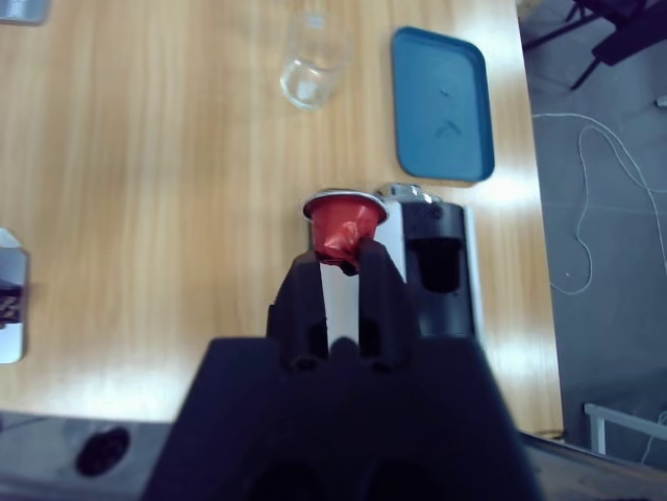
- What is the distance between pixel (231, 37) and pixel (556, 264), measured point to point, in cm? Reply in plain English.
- The segment joining pixel (231, 37) and pixel (556, 264) has a length of 167.3 centimetres.
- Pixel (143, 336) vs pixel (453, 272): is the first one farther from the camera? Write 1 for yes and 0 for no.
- 1
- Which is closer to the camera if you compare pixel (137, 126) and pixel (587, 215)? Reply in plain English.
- From the camera's viewpoint, the closer of pixel (137, 126) and pixel (587, 215) is pixel (137, 126).
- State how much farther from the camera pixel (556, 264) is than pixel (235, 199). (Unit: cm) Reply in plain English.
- The depth of pixel (556, 264) exceeds that of pixel (235, 199) by 115.2 centimetres.
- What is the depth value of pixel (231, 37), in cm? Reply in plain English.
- The distance from the camera to pixel (231, 37) is 39.1 centimetres.
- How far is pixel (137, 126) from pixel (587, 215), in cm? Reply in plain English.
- Pixel (137, 126) and pixel (587, 215) sit about 199.3 centimetres from each other.
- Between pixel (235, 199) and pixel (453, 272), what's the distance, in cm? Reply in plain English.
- The distance separating pixel (235, 199) and pixel (453, 272) is roughly 27.6 centimetres.
